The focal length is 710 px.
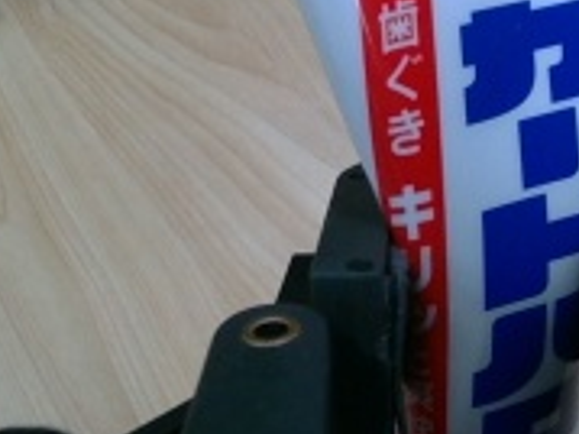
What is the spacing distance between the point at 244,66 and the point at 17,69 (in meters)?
0.107

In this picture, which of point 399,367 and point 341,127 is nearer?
point 399,367

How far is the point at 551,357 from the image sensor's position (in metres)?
0.087

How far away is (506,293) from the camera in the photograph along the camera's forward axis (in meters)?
0.082

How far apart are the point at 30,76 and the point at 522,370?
1.061ft

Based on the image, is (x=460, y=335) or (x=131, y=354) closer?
(x=460, y=335)

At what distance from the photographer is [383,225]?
0.082 metres

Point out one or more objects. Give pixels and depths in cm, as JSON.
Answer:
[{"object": "tube", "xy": [506, 98], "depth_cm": 7.1}]

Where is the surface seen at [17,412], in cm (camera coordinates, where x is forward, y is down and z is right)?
(26.9, 6.6, -9.0)

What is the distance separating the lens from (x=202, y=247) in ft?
0.974

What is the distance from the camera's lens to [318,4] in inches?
2.81

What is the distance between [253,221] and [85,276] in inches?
2.63

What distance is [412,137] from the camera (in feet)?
0.241

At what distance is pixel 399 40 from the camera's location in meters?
0.069

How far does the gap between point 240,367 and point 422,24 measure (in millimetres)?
36

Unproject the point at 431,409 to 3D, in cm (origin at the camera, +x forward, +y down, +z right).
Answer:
(9.0, 2.5, 1.8)

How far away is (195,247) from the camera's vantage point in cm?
29.7

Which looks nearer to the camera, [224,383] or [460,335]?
[224,383]
